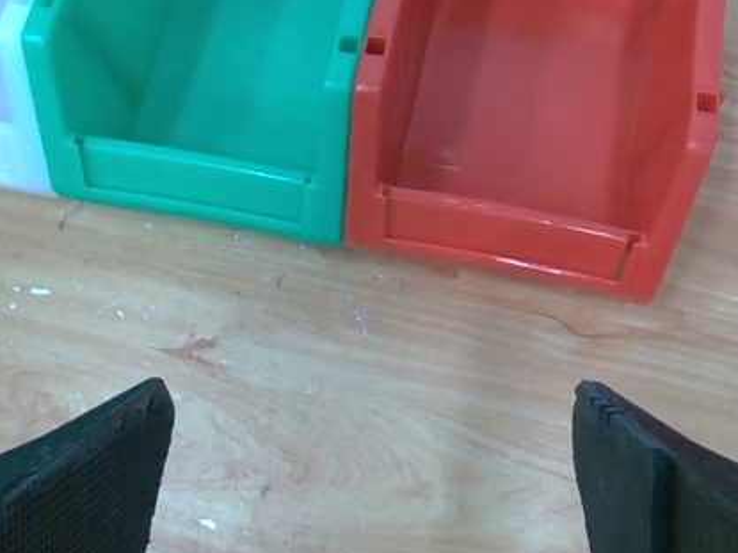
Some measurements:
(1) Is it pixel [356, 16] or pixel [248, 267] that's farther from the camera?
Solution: I'd go with pixel [248, 267].
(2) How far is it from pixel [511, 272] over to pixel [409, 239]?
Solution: About 41 mm, straight-line.
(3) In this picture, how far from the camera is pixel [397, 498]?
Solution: About 300 mm.
